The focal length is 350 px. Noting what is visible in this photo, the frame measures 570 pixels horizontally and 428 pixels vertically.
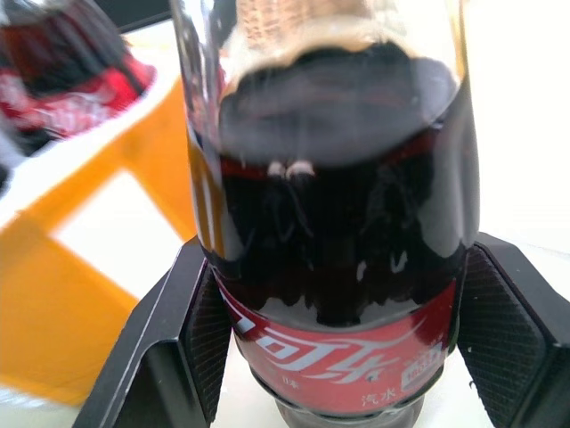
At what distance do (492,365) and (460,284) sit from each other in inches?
0.63

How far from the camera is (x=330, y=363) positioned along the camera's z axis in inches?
2.37

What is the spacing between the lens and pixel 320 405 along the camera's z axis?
0.067m

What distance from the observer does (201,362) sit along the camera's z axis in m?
0.064

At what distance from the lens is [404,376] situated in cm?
6.4

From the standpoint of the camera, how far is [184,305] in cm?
6.3

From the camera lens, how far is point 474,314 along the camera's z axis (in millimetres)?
70

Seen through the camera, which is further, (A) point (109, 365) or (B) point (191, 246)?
(B) point (191, 246)

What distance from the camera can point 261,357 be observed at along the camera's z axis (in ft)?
0.217

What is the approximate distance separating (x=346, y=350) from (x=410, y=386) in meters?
0.019

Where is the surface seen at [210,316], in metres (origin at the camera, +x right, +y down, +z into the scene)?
(-0.014, 0.020, 0.067)

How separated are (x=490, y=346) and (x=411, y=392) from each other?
18 millimetres

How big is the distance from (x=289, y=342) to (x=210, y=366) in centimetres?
1.8

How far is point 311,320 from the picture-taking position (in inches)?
2.24

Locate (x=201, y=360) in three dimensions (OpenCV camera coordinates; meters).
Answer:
(-0.015, 0.027, 0.064)

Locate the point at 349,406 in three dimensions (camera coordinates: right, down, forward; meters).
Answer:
(0.013, 0.037, 0.066)

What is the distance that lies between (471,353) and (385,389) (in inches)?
0.87

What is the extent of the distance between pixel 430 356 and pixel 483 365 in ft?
0.042

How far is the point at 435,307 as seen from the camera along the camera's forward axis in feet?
0.199
